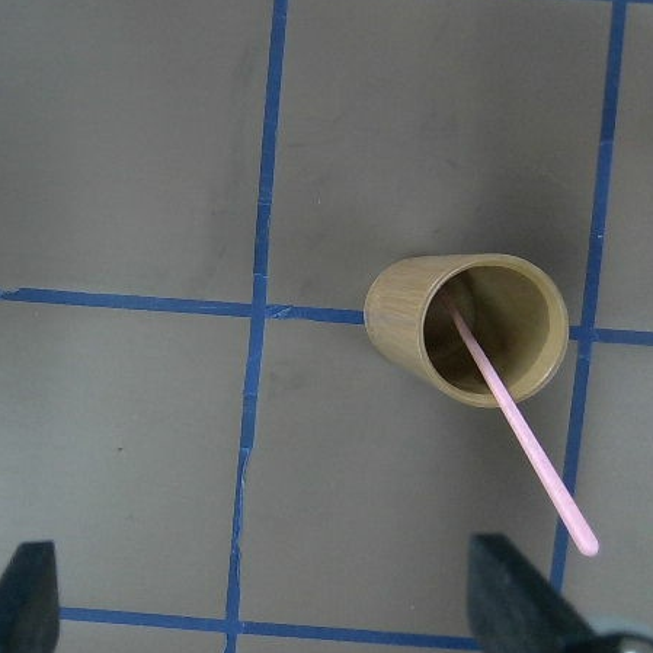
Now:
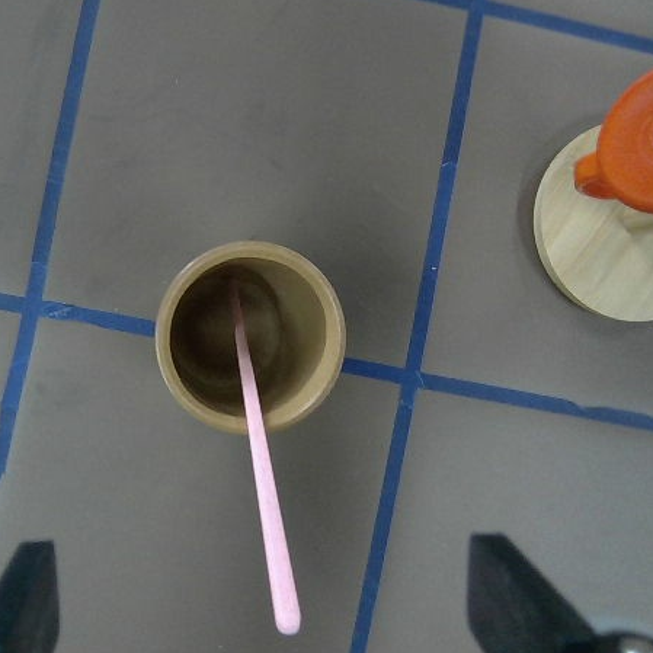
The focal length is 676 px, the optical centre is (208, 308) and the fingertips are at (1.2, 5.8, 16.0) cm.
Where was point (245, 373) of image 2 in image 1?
[477, 355]
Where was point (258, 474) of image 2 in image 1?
[523, 439]
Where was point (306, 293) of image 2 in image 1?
[524, 286]
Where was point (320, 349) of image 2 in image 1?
[542, 331]
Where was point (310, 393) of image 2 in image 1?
[542, 368]
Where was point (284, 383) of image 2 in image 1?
[503, 358]
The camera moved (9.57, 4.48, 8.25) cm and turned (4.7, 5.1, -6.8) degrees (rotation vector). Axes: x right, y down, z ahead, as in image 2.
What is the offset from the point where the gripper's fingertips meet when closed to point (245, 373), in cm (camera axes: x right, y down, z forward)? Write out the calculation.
Same point in image 1: (477, 355)
Lens distortion: small
With the camera's turn undone = (477, 355) rotated by (-4.7, -5.1, 6.8) degrees = (402, 436)
Disparity in x = 402 - 245 = 157 px
Pixels from centre = 402 - 208 = 194 px
Depth = (focal length * move right - pixels from centre * move ahead) / disparity = (676 * 9.57 - 194 * 8.25) / 157 = (6469.32 - 1600.5) / 157 = 4868.82 / 157 = 31.0 cm
Right of the camera = (x - centre x) * depth / focal length = (245 - 208) * 31.0 / 676 = 1.7 cm
Down from the camera = (y - centre y) * depth / focal length = (373 - 308) * 31.0 / 676 = 3.0 cm
From the fingertips = (right, down, depth) - fingertips = (1.7, 3.0, 31.0) - (1.2, 5.8, 16.0) = (0.5, -2.8, 15.0) cm
Between the fingers? no
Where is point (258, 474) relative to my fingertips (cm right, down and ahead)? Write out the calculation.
Same point in image 1: (523, 439)
Lens distortion: small
With the camera's turn undone = (523, 439) rotated by (-4.7, -5.1, 6.8) degrees = (438, 524)
Disparity in x = 438 - 258 = 180 px
Pixels from centre = 438 - 208 = 230 px
Depth = (focal length * move right - pixels from centre * move ahead) / disparity = (676 * 9.57 - 230 * 8.25) / 180 = (6469.32 - 1897.5) / 180 = 4571.82 / 180 = 25.4 cm
Right of the camera = (x - centre x) * depth / focal length = (258 - 208) * 25.4 / 676 = 1.9 cm
Down from the camera = (y - centre y) * depth / focal length = (474 - 308) * 25.4 / 676 = 6.2 cm
From the fingertips = (right, down, depth) - fingertips = (1.9, 6.2, 25.4) - (1.2, 5.8, 16.0) = (0.7, 0.4, 9.4) cm
Between the fingers? no
